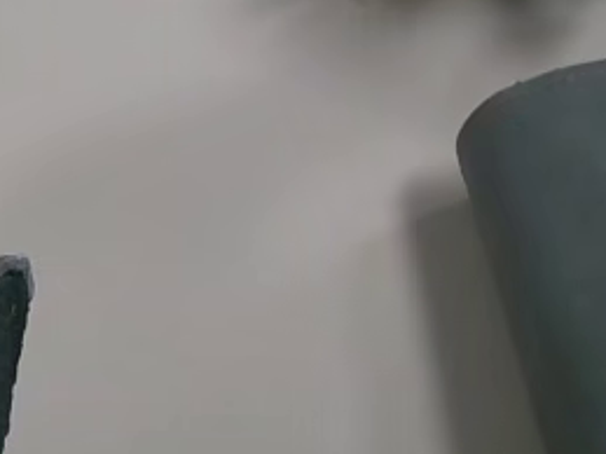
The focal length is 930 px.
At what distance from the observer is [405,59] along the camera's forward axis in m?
0.282

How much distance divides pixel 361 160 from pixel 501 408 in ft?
0.278

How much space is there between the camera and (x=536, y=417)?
0.577 ft

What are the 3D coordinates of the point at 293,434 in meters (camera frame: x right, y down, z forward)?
(-0.002, 0.042, 0.187)

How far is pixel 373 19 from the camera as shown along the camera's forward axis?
30.0cm

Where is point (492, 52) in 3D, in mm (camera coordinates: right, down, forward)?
(57, -53, 281)

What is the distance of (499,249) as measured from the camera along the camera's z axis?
19.6 cm

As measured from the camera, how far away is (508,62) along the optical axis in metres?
0.277

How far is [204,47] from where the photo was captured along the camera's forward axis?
0.295 meters

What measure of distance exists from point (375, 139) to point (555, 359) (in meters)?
0.102

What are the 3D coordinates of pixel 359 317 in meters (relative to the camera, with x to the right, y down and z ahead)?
(0.012, 0.020, 0.209)

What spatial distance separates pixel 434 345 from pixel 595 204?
0.149 feet

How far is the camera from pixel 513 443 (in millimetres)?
183

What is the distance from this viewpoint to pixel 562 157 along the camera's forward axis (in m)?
0.197

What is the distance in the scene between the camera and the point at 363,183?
0.793 ft
